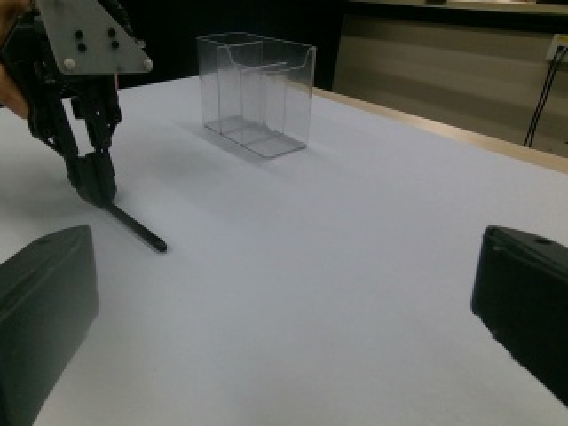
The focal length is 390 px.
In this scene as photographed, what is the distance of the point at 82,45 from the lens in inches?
8.97

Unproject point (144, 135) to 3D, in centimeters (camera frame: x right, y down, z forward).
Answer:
(-16.1, -8.9, 43.3)

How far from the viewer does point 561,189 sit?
1.162 feet

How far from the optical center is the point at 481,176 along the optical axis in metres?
0.37

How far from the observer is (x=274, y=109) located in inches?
14.35

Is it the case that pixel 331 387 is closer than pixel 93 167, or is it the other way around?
pixel 331 387

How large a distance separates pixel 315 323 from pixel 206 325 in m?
0.06

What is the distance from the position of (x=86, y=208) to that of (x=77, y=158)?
0.04m

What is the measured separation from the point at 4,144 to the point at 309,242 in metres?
0.37

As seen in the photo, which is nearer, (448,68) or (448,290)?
(448,290)

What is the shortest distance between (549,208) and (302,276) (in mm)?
218

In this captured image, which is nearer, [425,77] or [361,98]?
[425,77]

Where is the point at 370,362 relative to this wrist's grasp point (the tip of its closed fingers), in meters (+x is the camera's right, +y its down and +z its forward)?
(0.043, 0.067, 0.080)

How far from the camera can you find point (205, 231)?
0.28 meters

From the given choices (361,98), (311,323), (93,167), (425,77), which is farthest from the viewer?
(361,98)

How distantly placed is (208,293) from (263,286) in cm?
3.3

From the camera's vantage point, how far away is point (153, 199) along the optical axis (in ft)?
1.04

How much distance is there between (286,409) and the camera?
170 mm

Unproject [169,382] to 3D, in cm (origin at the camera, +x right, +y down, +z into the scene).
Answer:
(-5.4, 8.0, 17.7)

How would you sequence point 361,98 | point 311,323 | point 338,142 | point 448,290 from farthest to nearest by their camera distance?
point 361,98 > point 338,142 > point 448,290 > point 311,323

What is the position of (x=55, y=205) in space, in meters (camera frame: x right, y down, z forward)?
(-0.189, -0.007, 0.303)

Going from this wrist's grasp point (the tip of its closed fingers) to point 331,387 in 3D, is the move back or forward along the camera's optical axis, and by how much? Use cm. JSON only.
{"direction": "forward", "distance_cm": 6.7}

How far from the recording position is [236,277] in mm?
240

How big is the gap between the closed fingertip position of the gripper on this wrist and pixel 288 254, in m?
0.15

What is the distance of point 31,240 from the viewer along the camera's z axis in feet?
0.86

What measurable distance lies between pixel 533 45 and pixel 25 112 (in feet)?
4.70

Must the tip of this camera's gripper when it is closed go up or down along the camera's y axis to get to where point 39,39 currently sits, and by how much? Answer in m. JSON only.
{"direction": "up", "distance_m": 0.117}
